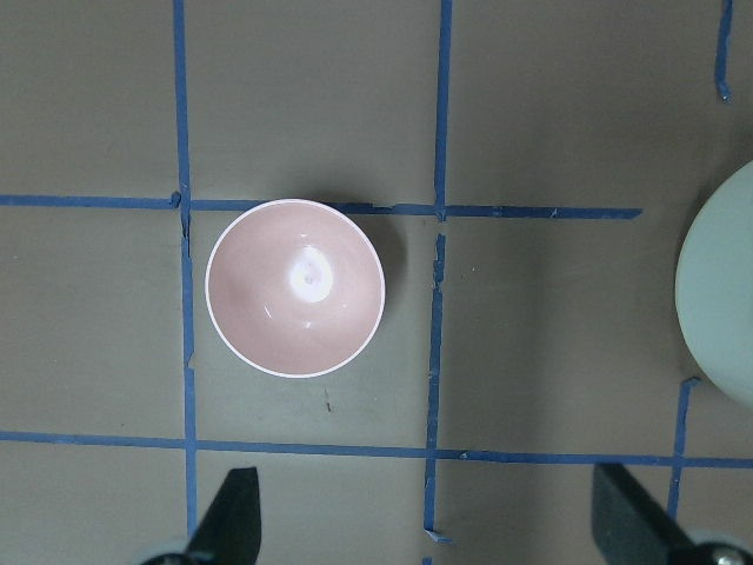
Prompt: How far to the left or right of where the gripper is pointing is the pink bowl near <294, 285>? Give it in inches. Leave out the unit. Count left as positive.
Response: 3.7

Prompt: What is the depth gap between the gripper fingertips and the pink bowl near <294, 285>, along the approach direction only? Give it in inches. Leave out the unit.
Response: 14.1

